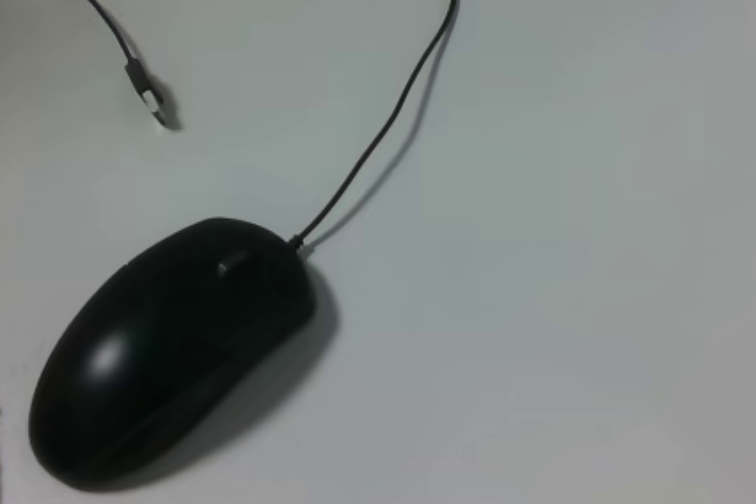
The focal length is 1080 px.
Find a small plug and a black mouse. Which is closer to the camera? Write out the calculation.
Small plug: at (155, 103), depth: about 47.2 cm
Black mouse: at (178, 346), depth: about 36.8 cm
Compare the depths: 36.8 < 47.2
Closer to the camera: black mouse
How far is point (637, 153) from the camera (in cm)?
45.8
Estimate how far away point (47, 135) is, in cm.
47.7
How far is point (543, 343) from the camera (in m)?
0.404
